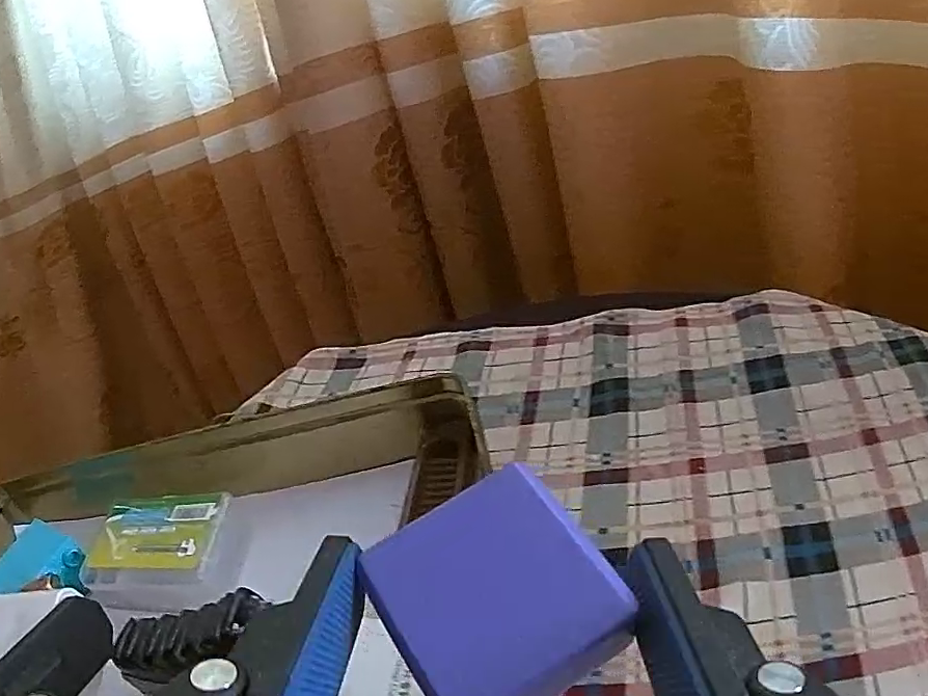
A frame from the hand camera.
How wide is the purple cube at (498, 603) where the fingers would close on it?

The purple cube at (498, 603) has a width of 3.8 centimeters.

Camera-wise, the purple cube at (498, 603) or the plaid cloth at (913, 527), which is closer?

Between the purple cube at (498, 603) and the plaid cloth at (913, 527), the lens is nearest to the purple cube.

